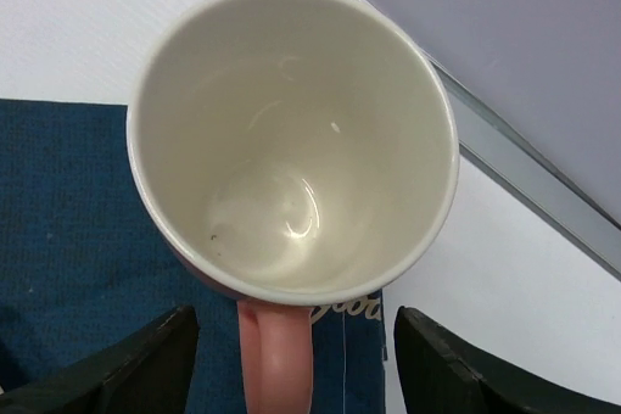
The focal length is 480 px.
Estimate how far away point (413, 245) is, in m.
0.120
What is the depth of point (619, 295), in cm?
25.0
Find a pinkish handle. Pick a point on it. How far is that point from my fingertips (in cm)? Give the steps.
Where the fingertips would meet: pixel (292, 316), depth ≈ 14.9 cm
Pinkish handle: pixel (277, 345), depth ≈ 11.8 cm
Forward = object depth − fingertip depth = 11.8 − 14.9 = -3.1 cm
Right of the fingertips ≈ -0.4 cm
Down from the fingertips ≈ 0.3 cm
Total distance = √(forward² + right² + down²) = √((-3.1)² + (-0.4)² + 0.3²) = 3.1 cm
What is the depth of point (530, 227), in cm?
24.6
